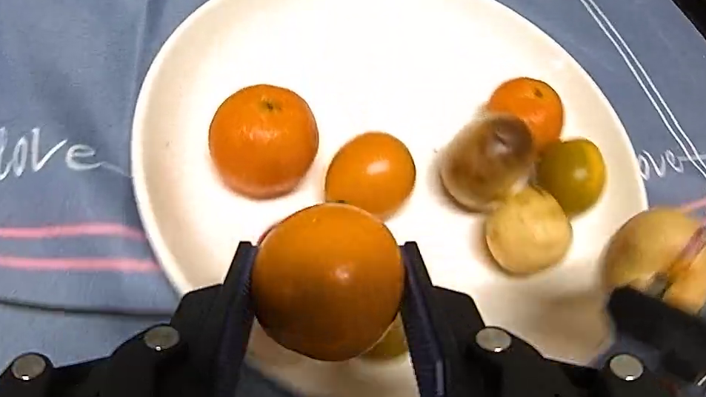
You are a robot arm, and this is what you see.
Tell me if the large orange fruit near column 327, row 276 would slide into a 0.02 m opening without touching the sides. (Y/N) N
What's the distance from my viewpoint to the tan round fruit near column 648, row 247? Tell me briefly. Roughly 0.10 m from the viewpoint.
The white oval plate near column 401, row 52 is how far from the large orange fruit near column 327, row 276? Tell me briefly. That's roughly 0.19 m.
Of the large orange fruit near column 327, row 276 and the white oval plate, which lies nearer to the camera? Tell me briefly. The closer one is the large orange fruit.
